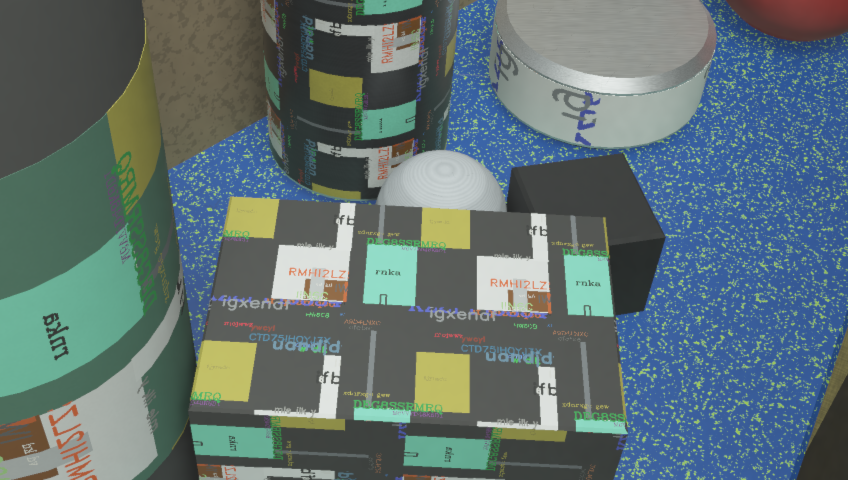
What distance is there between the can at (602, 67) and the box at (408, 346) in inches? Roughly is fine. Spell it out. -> seven inches
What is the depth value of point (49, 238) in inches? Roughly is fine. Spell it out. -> nine inches
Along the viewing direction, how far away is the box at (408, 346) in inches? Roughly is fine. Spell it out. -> twelve inches
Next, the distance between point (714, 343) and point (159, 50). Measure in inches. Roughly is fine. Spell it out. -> eight inches
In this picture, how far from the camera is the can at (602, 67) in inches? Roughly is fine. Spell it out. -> seventeen inches
